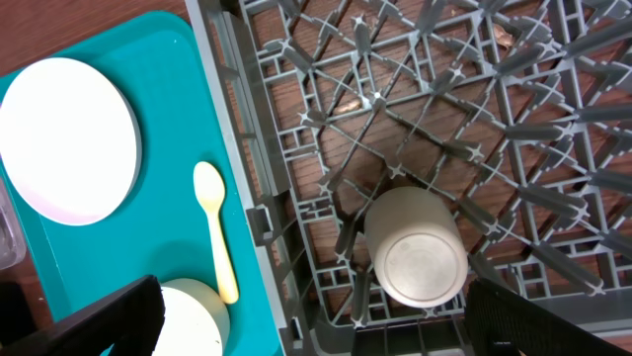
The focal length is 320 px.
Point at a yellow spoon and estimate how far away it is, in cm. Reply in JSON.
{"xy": [209, 188], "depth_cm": 33.8}
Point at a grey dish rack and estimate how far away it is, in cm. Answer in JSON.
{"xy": [418, 334], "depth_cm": 28.7}
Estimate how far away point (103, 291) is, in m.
0.40
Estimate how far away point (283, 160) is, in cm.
31.2
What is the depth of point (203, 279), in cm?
36.6
